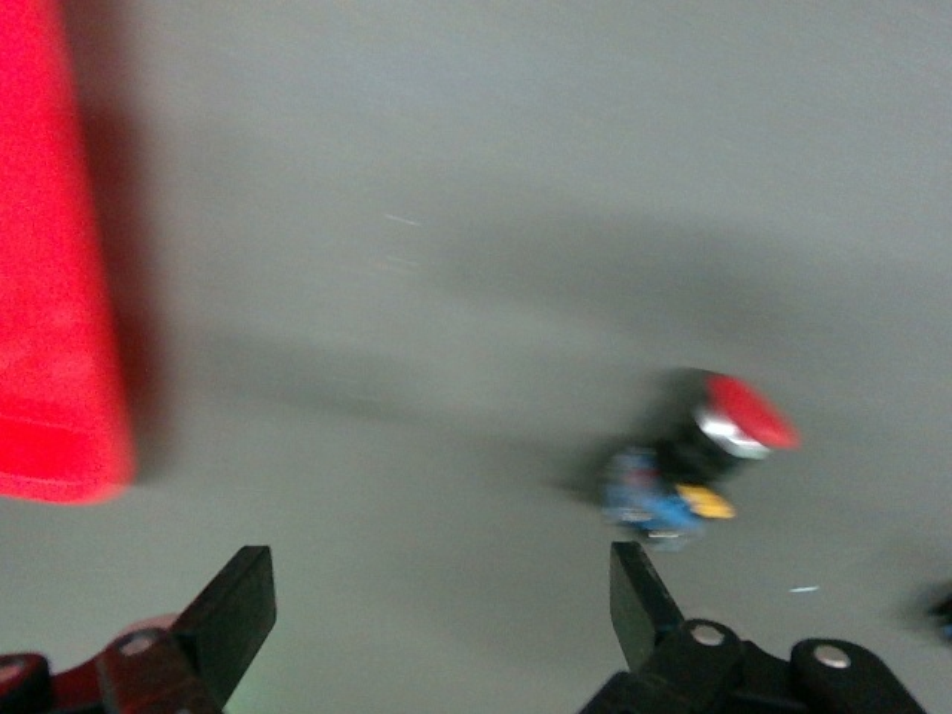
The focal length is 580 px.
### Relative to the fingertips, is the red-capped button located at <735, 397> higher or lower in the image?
Higher.

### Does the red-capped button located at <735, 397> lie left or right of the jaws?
Right.

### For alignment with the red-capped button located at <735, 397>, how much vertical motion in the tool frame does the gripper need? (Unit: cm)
Up by 4.1 centimetres.

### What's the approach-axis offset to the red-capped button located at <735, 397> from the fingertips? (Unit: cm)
About 7.7 centimetres.

